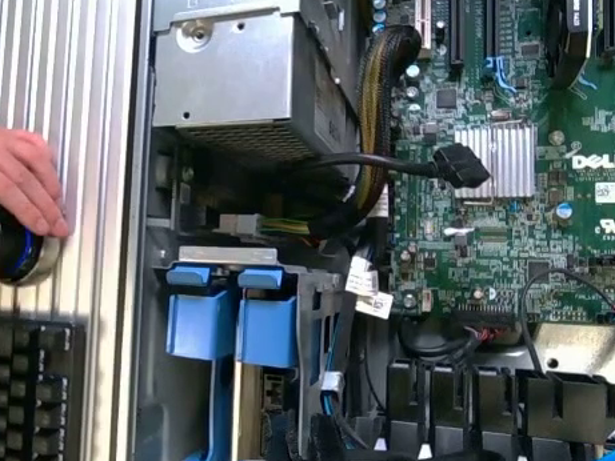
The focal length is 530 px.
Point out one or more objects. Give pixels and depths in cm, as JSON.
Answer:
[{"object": "keyboard", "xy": [8, 427], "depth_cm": 38.5}]

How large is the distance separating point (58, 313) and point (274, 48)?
0.32 m

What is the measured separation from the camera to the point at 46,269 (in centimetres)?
42.0

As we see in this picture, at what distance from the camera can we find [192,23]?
0.735 ft

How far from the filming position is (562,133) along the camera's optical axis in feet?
1.06

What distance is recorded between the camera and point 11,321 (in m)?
0.41

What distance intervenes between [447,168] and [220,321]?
0.433ft

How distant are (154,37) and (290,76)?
6.8 centimetres

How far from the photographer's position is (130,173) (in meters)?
0.22

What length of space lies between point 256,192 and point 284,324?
0.13m

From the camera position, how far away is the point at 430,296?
1.085 ft

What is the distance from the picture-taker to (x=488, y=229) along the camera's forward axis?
329mm

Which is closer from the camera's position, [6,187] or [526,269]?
[526,269]

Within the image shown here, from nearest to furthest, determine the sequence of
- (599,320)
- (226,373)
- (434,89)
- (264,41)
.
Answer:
(264,41) → (226,373) → (599,320) → (434,89)

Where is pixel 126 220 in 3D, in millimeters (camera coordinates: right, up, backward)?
(-78, 4, -219)

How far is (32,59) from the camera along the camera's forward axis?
456 millimetres

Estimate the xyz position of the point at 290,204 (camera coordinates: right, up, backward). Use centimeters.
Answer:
(-1.2, 1.8, -35.8)

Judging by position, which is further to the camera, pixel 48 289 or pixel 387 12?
pixel 48 289
